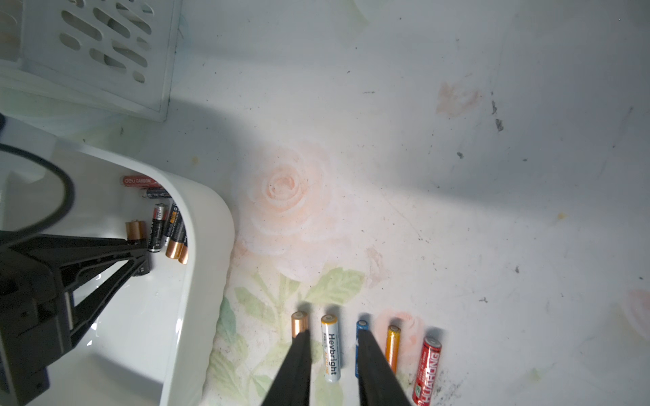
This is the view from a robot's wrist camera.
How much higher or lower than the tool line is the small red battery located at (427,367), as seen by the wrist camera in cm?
9.3 centimeters down
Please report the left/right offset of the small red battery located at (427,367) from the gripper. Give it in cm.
7.7 centimeters right
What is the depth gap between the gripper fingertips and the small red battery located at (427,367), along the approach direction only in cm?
~4.4 centimeters
